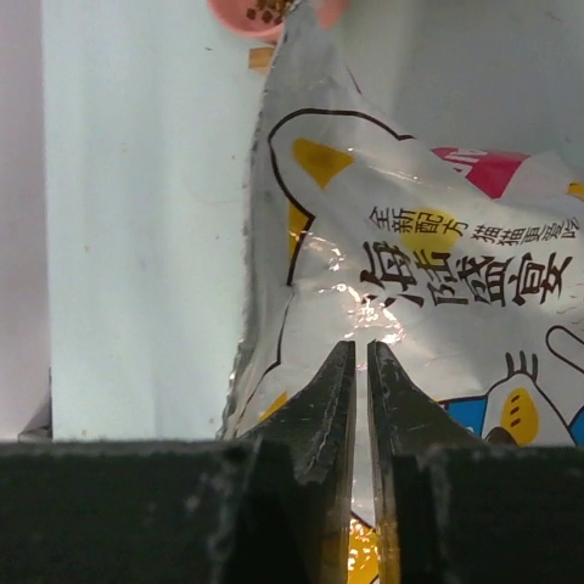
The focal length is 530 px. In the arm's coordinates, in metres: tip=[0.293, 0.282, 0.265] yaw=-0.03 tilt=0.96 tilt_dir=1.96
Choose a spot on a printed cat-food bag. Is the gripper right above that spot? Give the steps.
Printed cat-food bag: at (428, 250)
Going straight down, the gripper lands at: (404, 342)
Gap right in the image ~ 0.004 m
Gap up in the image ~ 0.031 m
Image right, in the arm's axes = (cos(yaw), sin(yaw)) = (cos(-0.03), sin(-0.03)) = (1.000, -0.030)
Image up, in the arm's axes = (-sin(yaw), cos(yaw)) = (0.030, 1.000)
Move = gap right * image right + gap up * image up = 0.004 * (1.000, -0.030) + 0.031 * (0.030, 1.000) = (0.005, 0.031) m
New position = tip + move = (0.293, 0.282) + (0.005, 0.031) = (0.298, 0.313) m
Length of the move = sqrt(0.005**2 + 0.031**2) = 0.031 m
Lined up (within 0.02 m)? 0.031 >= 0.02, so no
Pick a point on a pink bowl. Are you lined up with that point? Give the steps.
Pink bowl: at (246, 29)
Going straight down, the gripper lands at: (404, 342)
Gap right in the image ~ -0.217 m
Gap up in the image ~ 0.217 m
Image right, in the arm's axes = (cos(yaw), sin(yaw)) = (cos(-0.03), sin(-0.03)) = (1.000, -0.030)
Image up, in the arm's axes = (-sin(yaw), cos(yaw)) = (0.030, 1.000)
Move = gap right * image right + gap up * image up = -0.217 * (1.000, -0.030) + 0.217 * (0.030, 1.000) = (-0.210, 0.224) m
New position = tip + move = (0.293, 0.282) + (-0.210, 0.224) = (0.083, 0.506) m
Length of the move = sqrt((-0.210)**2 + 0.224**2) = 0.307 m
Lined up (within 0.02 m)? 0.307 >= 0.02, so no
